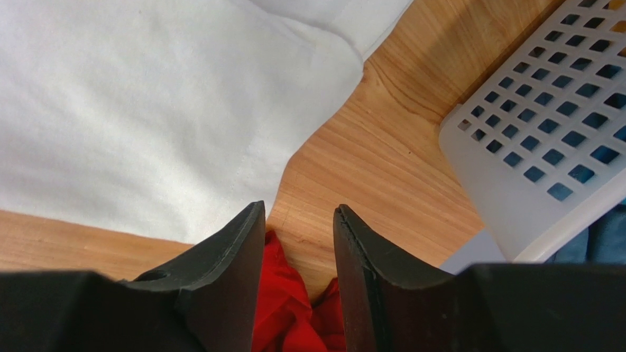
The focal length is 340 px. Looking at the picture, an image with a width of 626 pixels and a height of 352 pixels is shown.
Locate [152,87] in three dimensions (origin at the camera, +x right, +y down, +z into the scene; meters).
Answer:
(-0.067, -0.037, 0.139)

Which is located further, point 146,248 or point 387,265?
point 146,248

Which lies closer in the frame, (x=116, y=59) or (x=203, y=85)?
(x=116, y=59)

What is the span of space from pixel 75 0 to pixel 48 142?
5.6 cm

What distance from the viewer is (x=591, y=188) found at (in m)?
0.134

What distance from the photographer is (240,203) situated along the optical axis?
0.193 metres

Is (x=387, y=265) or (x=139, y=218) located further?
(x=139, y=218)

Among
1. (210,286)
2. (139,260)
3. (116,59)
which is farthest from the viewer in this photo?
(139,260)

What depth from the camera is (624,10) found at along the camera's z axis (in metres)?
0.162

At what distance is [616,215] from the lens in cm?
21.3

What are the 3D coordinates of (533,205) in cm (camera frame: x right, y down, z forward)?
(9.6, 1.3, 15.2)

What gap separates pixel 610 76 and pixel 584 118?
0.072ft

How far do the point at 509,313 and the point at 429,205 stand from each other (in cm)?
27.1

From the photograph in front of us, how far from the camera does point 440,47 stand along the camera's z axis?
18.8cm

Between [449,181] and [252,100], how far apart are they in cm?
18.5

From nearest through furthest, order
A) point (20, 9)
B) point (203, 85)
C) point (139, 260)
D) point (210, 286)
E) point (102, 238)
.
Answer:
1. point (210, 286)
2. point (20, 9)
3. point (203, 85)
4. point (102, 238)
5. point (139, 260)

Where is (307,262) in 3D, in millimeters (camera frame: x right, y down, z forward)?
(-4, 68, 272)

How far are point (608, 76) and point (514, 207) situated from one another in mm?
70

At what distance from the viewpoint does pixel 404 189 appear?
26.2 centimetres

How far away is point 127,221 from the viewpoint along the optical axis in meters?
0.160

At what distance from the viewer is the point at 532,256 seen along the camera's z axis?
13.3 centimetres

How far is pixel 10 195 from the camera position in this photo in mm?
127

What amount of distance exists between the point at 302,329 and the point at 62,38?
233 millimetres
